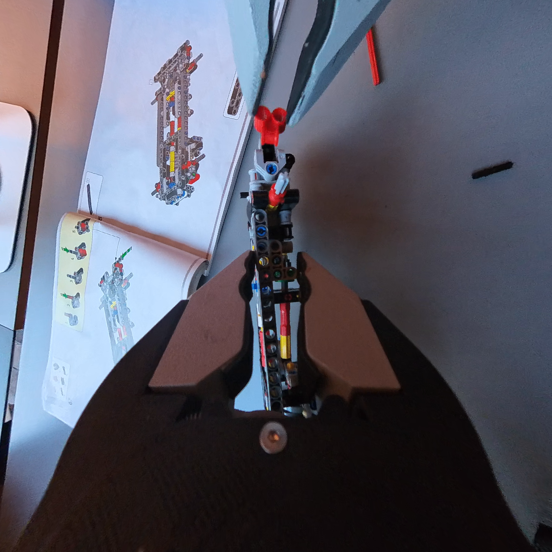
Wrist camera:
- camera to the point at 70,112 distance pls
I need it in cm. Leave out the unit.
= 28.3
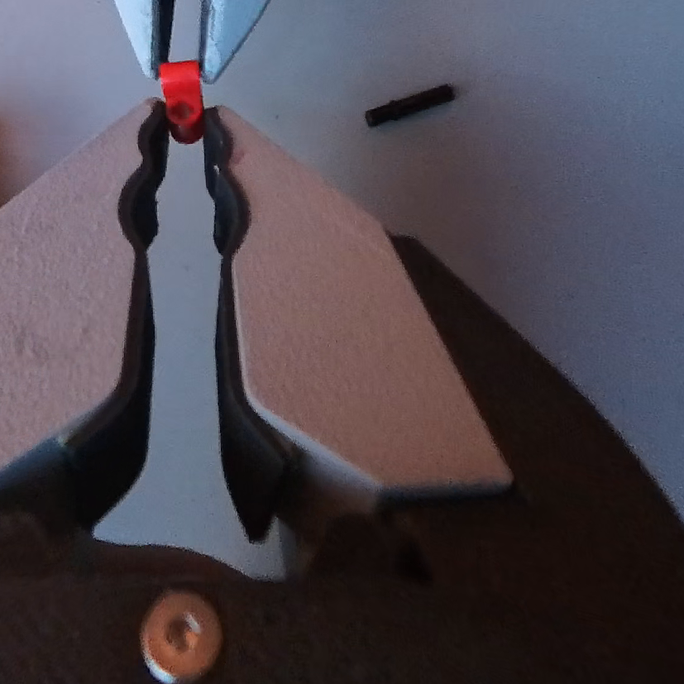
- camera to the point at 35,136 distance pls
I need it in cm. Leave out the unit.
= 18.0
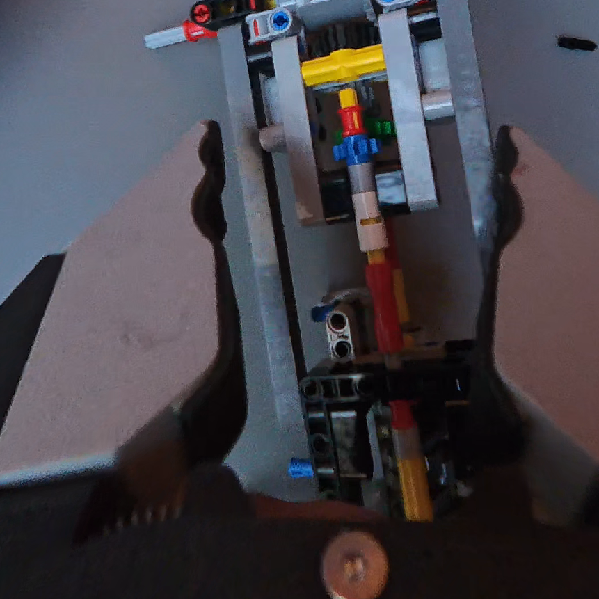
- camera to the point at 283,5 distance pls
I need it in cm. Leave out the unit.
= 14.3
